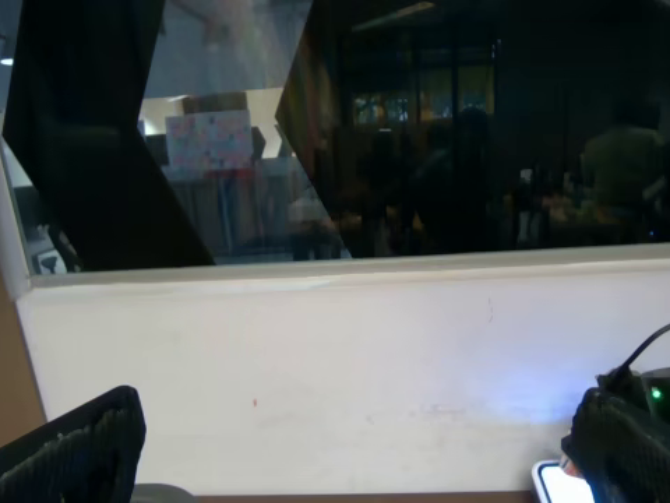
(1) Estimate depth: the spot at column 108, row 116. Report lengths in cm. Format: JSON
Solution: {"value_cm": 66.4}
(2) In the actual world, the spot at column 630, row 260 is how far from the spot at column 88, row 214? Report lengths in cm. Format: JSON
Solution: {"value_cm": 78.9}
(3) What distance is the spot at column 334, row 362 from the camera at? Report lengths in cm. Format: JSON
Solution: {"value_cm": 67.0}
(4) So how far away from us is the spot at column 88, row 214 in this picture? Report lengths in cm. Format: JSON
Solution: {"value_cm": 70.4}
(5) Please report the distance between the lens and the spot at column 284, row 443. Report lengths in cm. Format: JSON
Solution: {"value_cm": 71.1}
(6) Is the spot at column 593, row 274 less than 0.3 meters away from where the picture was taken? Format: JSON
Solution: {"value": false}
